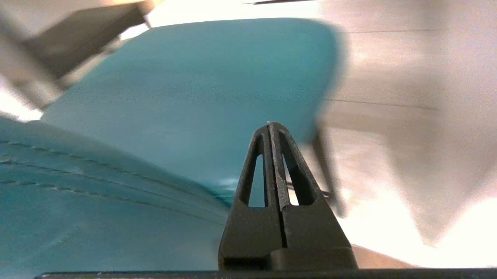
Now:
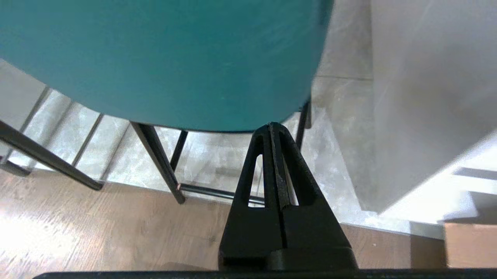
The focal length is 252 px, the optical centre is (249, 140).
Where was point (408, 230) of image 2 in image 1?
hidden
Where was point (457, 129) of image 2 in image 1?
out of view
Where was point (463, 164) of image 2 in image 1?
out of view
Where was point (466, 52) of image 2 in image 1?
out of view
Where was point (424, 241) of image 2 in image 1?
out of view
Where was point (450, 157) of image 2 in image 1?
out of view
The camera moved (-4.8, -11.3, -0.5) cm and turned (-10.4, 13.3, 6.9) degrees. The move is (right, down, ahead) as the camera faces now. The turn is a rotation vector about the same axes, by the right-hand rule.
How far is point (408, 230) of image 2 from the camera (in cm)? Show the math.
Same point in image 1: hidden, so can't triangulate
Depth ≈ 74.8 cm
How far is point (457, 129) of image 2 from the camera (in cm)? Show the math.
Same point in image 1: out of view, so can't triangulate
Depth ≈ 36.2 cm
